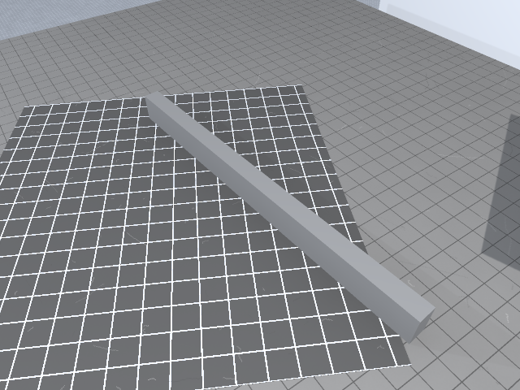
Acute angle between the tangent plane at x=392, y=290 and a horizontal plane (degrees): 0°
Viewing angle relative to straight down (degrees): 46°
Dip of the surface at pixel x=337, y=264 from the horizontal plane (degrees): 90°
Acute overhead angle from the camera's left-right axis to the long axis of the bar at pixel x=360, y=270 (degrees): 50°
